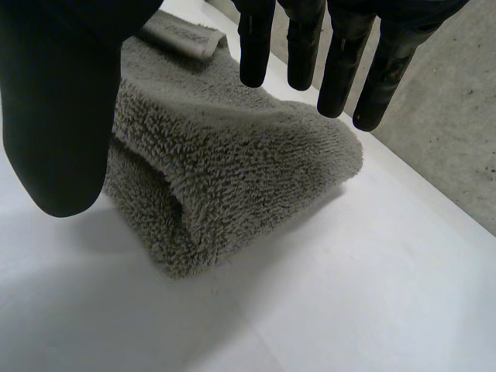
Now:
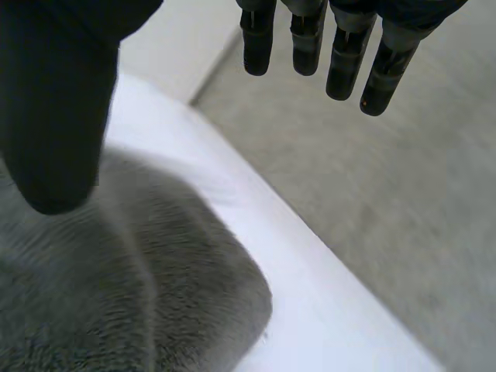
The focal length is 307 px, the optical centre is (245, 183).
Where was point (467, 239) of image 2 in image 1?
out of view
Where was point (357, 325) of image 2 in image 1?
[409, 194]
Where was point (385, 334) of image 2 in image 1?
[438, 206]
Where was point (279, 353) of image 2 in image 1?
[334, 202]
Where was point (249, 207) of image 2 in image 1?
[283, 88]
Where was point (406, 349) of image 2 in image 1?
[460, 220]
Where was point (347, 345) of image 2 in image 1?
[402, 207]
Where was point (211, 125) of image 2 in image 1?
[231, 20]
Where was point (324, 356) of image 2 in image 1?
[380, 211]
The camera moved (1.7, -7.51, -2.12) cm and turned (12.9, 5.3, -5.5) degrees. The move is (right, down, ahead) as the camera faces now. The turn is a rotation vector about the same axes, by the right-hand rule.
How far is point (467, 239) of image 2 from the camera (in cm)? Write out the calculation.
In image 1: out of view, so can't triangulate
Depth by eye ≈ 52.5 cm
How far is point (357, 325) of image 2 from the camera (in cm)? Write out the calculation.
In image 1: (409, 194)
Lens distortion: small
With the camera's turn undone = (409, 194) rotated by (-12.9, -5.3, 5.5) degrees = (375, 277)
Parallax in y = 277 - 325 = -48 px
Pixels from centre = 277 - 183 = 94 px
Depth = (focal length * move down - pixels from centre * move ahead) / parallax = (307 * (-7.51) - 94 * (-2.12)) / (-48) = (-2305.57 - (-199.28)) / (-48) = -2106.29 / (-48) = 43.9 cm
